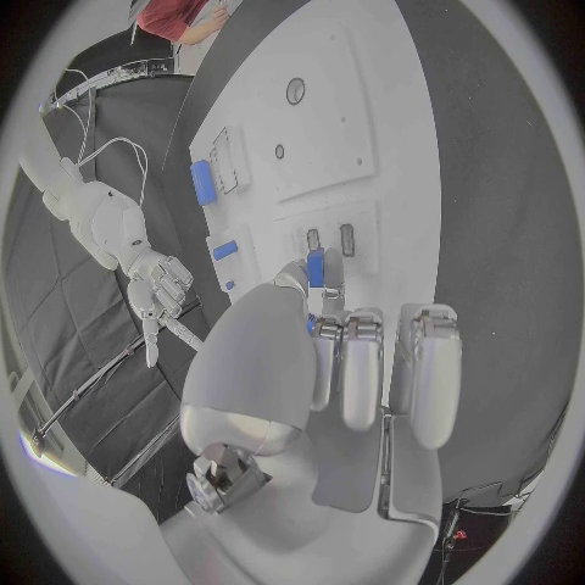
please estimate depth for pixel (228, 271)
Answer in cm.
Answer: 29.8 centimetres.
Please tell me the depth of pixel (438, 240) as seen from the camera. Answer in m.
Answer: Pixel (438, 240) sits about 0.095 metres away.
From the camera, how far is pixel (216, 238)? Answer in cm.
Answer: 28.5 centimetres.
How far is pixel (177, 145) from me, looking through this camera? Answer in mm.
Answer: 312 millimetres, roughly.
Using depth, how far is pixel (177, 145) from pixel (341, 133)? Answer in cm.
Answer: About 45.5 centimetres.
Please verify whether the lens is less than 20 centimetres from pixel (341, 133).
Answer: yes
